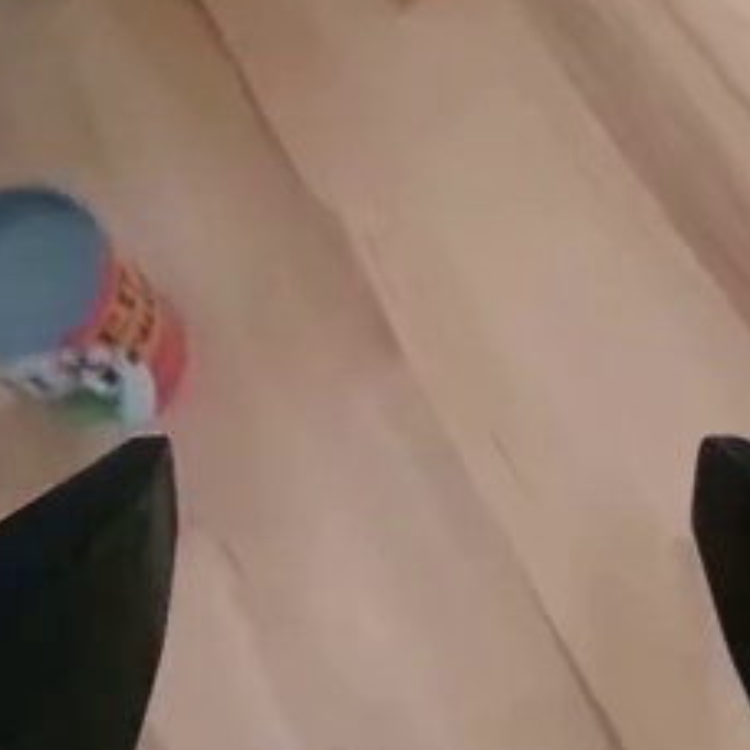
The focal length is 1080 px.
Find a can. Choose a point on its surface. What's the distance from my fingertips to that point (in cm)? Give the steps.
Where the fingertips would meet: at (454, 477), depth: about 10.9 cm
Can: at (47, 314), depth: about 33.6 cm
Forward = object depth - fingertip depth = 33.6 - 10.9 = 22.7 cm
Right of the fingertips: about -10.5 cm
Down from the fingertips: about -1.3 cm
Distance = sqrt(forward^2 + right^2 + down^2) = sqrt(22.7^2 + (-10.5)^2 + (-1.3)^2) = 25.0 cm
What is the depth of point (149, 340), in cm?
36.9
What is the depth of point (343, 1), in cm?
46.2
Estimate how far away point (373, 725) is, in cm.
34.3
